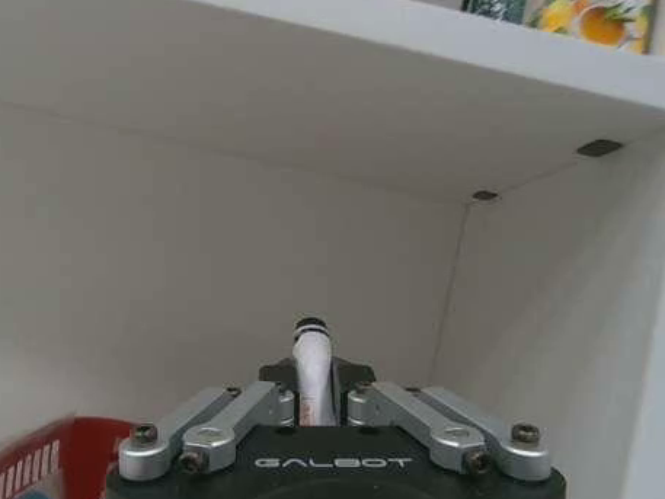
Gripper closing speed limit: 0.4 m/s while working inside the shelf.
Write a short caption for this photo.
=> Robot gripper inside a white shelf
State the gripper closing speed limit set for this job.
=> The gripper closing speed limit is 0.4 m/s.
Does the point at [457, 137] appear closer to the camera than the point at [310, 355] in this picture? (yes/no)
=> No
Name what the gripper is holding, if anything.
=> A slender white object with a black tip
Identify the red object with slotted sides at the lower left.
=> It looks like a red plastic basket.
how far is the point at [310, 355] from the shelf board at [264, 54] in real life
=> ~119 mm
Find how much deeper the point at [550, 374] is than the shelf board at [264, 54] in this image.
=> ~37 mm
